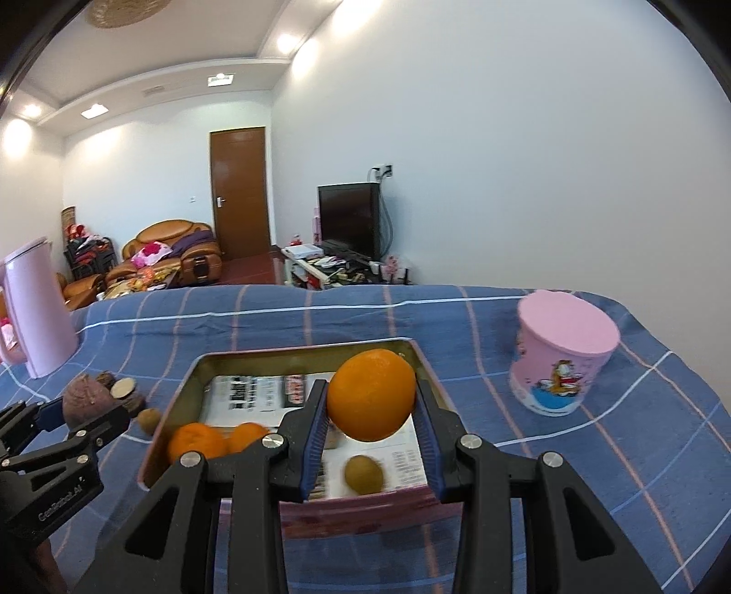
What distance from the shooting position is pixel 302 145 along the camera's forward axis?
250.9 cm

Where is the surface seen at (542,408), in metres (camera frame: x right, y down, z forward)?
(0.157, 0.085, 0.208)

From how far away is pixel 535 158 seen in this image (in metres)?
0.755

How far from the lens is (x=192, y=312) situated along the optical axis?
0.308m

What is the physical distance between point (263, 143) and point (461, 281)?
3971mm

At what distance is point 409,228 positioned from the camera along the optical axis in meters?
1.455

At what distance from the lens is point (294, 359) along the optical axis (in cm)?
25.0

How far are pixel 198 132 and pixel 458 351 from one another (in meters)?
4.614

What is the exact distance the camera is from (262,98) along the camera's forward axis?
10.509ft

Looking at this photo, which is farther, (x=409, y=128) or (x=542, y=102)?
(x=409, y=128)

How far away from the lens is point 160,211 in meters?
3.028

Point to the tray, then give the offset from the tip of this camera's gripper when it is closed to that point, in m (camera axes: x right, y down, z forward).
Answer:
[183,389], offset (-0.149, 0.023, 0.054)

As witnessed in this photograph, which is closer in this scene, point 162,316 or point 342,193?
point 162,316

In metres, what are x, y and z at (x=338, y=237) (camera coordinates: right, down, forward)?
(-0.204, -0.527, 1.867)

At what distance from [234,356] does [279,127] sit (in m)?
4.046

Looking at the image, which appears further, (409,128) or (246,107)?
(246,107)

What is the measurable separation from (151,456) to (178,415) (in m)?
0.050

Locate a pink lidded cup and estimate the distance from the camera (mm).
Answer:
(562, 352), 175 mm

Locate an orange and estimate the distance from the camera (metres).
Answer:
(371, 394), 0.101 metres

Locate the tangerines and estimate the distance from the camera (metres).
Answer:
(199, 441), 0.149 metres

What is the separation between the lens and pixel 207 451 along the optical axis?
0.146m
